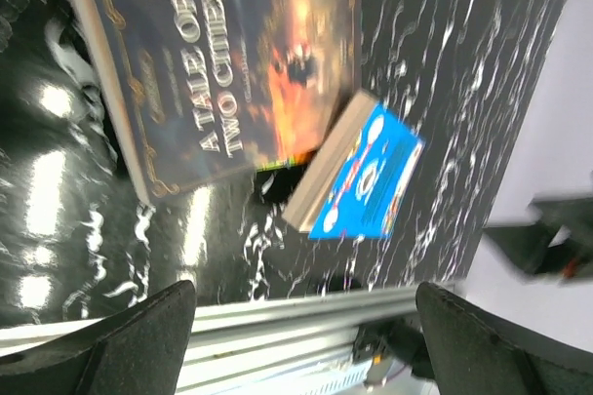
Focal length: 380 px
Operator: Should the photographer's focus distance for the dark book at pixel (221,88) be set nearer or farther compared with that for the blue book at pixel (363,194)?
Robot: nearer
Operator: Once the picture is rotated 180 degrees, which would have the smaller top-origin y pixel value, the dark book at pixel (221,88) or the blue book at pixel (363,194)?
Robot: the blue book
Operator: To push the dark book at pixel (221,88) away from the blue book at pixel (363,194), should I put my hand on the left or right side of the dark book at pixel (221,88), as seen from the camera?
Robot: right
Operator: Held up as a printed transparency and seen from its printed side, which side of the dark book at pixel (221,88) would the blue book at pixel (363,194) be on, left or right?
Robot: right
Operator: Assuming identical actual sizes, which would cover fewer pixels: the dark book at pixel (221,88) or the blue book at pixel (363,194)?
Robot: the blue book
